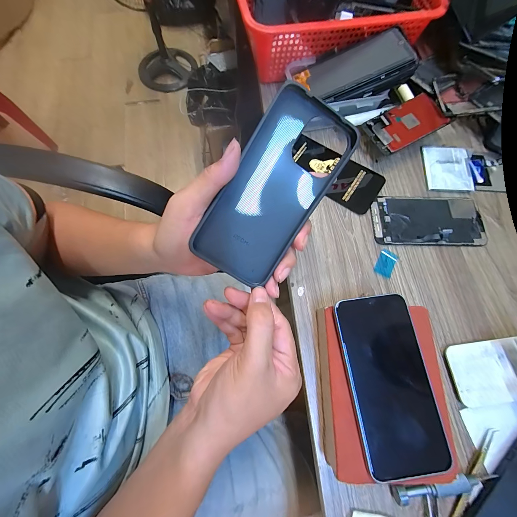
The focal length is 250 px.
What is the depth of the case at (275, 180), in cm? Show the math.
Opposite edges: (329, 106), (220, 271)
Physical span across the view ≈ 17.5 cm
Span in the image = √((329 − 220)² + (271 − 106)²) = 198 px
Distance = focal length × physical span ÷ span in the image = 250 × 17.5 ÷ 198 = 22.1 cm
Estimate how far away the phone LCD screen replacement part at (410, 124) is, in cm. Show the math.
Opposite edges: (372, 141), (437, 106)
Physical span across the view ≈ 10.9 cm
Span in the image = √((437 − 372)² + (141 − 106)²) = 74 px
Distance = focal length × physical span ÷ span in the image = 250 × 10.9 ÷ 74 = 36.8 cm
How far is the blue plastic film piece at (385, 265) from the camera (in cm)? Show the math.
Opposite edges: (390, 251), (380, 275)
Physical span across the view ≈ 3.5 cm
Span in the image = √((390 − 380)² + (275 − 251)²) = 26 px
Distance = focal length × physical span ÷ span in the image = 250 × 3.5 ÷ 26 = 33.7 cm
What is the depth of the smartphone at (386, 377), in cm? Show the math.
Opposite edges: (372, 296), (414, 478)
Physical span across the view ≈ 18.5 cm
Span in the image = √((414 − 372)² + (478 − 296)²) = 187 px
Distance = focal length × physical span ÷ span in the image = 250 × 18.5 ÷ 187 = 24.7 cm
